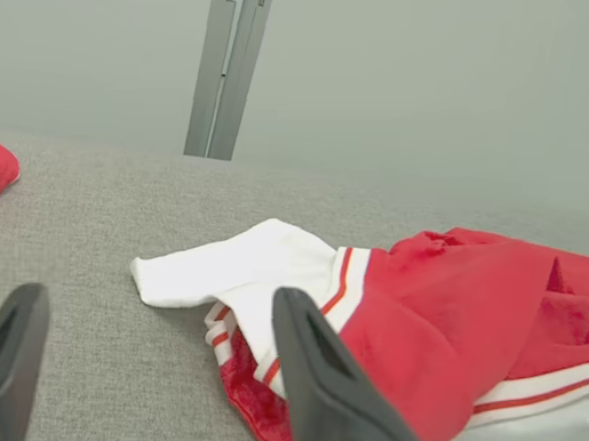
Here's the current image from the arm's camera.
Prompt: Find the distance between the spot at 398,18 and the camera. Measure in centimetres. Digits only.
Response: 81.6

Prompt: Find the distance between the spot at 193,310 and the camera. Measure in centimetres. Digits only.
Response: 29.2

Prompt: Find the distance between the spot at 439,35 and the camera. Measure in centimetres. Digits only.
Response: 84.0

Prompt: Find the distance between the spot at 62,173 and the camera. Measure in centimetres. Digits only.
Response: 39.4

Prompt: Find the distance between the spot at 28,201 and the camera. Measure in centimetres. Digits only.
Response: 34.1

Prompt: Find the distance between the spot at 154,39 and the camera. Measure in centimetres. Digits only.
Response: 74.4

